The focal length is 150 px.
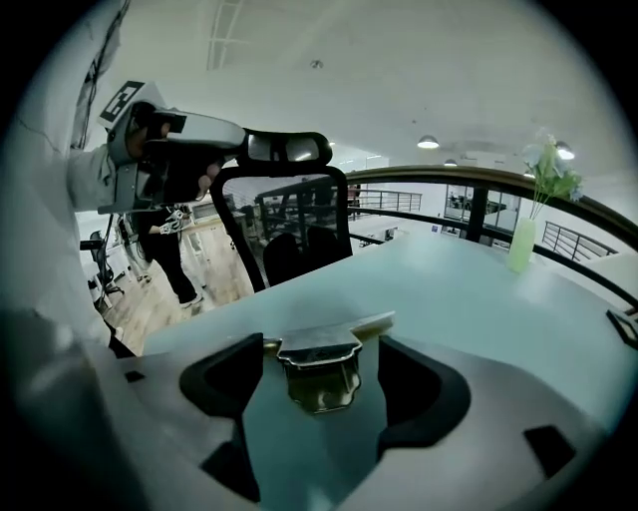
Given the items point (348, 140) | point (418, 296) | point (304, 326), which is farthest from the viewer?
point (348, 140)

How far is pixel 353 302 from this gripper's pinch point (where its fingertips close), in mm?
91

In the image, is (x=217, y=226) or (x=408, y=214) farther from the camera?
(x=217, y=226)

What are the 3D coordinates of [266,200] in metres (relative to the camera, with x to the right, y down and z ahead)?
(-0.176, -0.204, 0.466)

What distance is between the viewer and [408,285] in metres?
0.205

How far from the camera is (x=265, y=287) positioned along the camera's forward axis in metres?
0.475

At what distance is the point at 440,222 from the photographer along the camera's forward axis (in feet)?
1.764

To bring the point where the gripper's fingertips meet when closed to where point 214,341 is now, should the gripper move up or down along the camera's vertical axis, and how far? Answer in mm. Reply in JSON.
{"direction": "down", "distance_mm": 33}

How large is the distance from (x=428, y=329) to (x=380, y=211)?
75.9 cm

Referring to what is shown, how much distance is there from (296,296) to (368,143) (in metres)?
4.579

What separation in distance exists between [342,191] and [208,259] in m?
2.826

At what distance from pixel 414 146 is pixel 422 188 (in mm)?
1957

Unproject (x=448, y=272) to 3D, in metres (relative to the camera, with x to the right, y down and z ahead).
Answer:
(0.235, 0.021, 0.225)

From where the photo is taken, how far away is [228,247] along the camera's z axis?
2.961 metres

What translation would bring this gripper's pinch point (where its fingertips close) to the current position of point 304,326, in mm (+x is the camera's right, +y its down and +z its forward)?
(-9, 16, 44)

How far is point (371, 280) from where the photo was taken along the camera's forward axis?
0.226 m

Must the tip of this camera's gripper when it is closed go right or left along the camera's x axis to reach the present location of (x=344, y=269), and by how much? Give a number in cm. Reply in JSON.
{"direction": "right", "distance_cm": 5.1}

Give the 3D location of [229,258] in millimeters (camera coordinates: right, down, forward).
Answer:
(-1576, -42, 2418)

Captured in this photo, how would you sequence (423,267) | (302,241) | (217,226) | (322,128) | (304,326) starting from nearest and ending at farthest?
1. (304,326)
2. (423,267)
3. (302,241)
4. (217,226)
5. (322,128)

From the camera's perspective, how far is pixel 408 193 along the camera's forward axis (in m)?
4.975

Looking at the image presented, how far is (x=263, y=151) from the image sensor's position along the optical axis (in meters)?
0.434

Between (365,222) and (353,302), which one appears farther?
(365,222)

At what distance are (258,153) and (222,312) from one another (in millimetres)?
506

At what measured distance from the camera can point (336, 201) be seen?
605mm

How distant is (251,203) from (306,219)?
0.660ft

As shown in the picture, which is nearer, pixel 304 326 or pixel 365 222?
pixel 304 326

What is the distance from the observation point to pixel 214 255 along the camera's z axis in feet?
8.633
